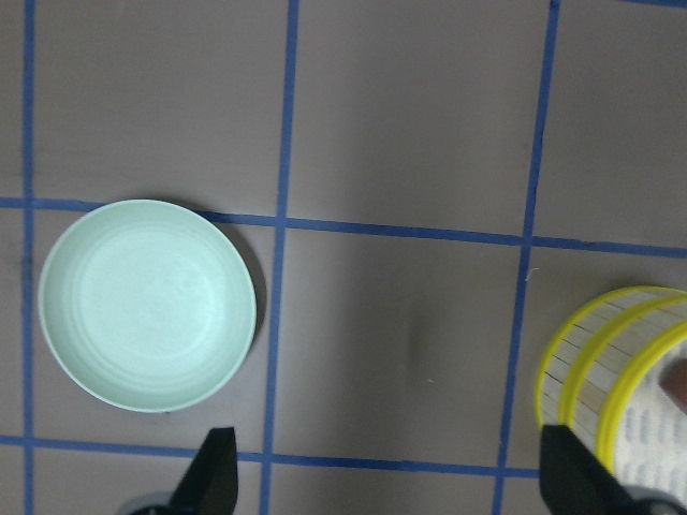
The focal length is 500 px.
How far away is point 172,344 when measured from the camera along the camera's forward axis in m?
0.490

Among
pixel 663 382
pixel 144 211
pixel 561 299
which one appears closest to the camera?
pixel 663 382

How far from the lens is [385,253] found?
19.29 inches

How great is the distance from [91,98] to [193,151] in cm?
10.7

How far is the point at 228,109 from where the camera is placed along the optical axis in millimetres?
473

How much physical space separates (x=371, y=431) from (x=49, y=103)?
1.470ft

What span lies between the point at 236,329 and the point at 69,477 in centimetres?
23.6

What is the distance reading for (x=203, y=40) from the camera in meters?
0.466

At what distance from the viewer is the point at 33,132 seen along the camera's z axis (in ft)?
1.544

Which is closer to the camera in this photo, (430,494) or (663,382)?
(663,382)

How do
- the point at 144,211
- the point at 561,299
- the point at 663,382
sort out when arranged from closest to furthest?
the point at 663,382
the point at 144,211
the point at 561,299

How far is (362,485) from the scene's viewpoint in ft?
1.684

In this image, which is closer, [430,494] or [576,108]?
[576,108]

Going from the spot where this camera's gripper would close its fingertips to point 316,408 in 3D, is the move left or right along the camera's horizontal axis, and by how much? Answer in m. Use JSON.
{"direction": "left", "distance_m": 0.044}

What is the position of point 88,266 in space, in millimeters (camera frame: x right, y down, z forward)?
(-251, 10, 479)

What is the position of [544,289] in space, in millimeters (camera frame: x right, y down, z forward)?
(197, 33, 497)

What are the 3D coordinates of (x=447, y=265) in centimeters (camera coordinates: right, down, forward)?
(9.8, 0.9, 49.2)

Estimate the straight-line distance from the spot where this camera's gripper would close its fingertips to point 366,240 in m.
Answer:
0.336

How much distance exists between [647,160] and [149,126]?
485 millimetres

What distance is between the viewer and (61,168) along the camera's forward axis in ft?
1.557

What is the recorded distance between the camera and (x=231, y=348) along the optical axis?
483mm

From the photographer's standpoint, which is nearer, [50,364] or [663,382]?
[663,382]

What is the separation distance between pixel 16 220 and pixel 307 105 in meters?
0.302

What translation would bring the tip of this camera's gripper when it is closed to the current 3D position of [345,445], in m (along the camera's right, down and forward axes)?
(-0.015, 0.136, 0.348)

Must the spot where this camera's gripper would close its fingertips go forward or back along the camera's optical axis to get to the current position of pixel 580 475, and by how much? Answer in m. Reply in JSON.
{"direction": "back", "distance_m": 0.039}

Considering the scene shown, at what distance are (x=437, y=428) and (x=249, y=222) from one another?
0.282m

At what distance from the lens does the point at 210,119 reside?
0.474 m
